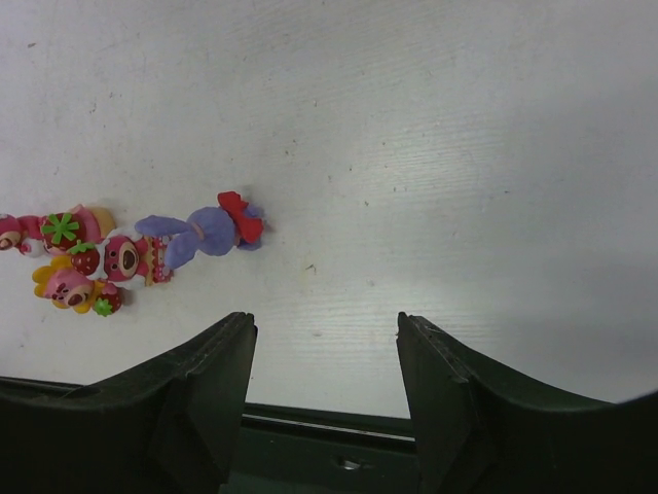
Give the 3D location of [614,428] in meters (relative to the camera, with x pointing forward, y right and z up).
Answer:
(0.040, 0.029, -0.018)

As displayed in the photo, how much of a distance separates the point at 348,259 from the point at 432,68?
0.439 feet

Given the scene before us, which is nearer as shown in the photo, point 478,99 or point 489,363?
point 489,363

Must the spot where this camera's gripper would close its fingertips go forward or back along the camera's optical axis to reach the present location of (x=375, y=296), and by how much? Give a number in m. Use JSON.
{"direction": "forward", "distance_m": 0.126}

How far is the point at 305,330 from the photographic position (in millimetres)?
298

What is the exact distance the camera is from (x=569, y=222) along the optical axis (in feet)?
0.743

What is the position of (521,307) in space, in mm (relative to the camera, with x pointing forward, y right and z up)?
(239, 116, -37)

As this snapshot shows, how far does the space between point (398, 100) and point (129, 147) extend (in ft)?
0.790

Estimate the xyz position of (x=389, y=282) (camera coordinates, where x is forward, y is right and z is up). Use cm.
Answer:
(27.0, 4.2, -2.5)

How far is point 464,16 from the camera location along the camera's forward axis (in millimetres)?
240

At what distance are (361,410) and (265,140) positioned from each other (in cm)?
20.7

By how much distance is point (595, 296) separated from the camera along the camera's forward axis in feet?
0.735

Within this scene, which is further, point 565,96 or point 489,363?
point 565,96

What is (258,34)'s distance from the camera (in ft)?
0.970

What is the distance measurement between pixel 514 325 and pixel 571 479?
0.696ft

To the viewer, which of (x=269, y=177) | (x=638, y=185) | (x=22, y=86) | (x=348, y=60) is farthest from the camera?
(x=22, y=86)

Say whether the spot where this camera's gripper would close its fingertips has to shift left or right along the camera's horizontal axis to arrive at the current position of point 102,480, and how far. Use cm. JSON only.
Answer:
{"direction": "left", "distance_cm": 2.7}

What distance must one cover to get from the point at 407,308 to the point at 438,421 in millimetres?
179

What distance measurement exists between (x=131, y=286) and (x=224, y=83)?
0.577ft

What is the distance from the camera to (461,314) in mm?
253

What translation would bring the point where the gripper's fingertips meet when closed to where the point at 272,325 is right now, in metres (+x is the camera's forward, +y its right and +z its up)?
(0.160, -0.038, -0.042)

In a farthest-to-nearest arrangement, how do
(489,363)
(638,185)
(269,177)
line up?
(269,177) → (638,185) → (489,363)

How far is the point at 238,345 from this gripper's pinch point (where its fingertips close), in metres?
0.041

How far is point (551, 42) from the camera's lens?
0.223 m

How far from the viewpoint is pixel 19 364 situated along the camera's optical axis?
444 mm

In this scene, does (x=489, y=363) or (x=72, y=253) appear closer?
(x=489, y=363)

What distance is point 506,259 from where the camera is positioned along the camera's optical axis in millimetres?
241
